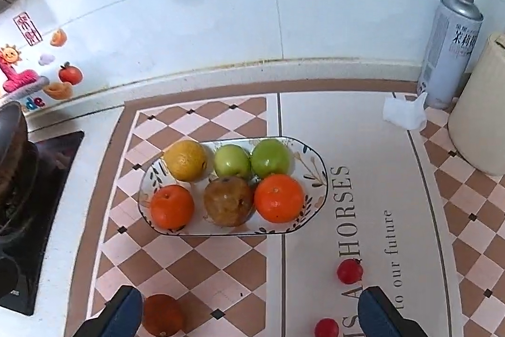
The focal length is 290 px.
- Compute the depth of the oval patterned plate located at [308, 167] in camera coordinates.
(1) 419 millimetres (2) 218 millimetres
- 1
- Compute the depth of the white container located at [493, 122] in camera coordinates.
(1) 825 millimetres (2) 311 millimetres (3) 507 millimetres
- 2
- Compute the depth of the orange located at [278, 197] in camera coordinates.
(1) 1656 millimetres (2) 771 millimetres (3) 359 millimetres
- 3
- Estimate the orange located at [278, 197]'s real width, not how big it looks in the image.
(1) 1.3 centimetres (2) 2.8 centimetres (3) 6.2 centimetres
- 3
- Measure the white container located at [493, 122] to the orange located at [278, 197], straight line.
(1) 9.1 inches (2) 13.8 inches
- 2
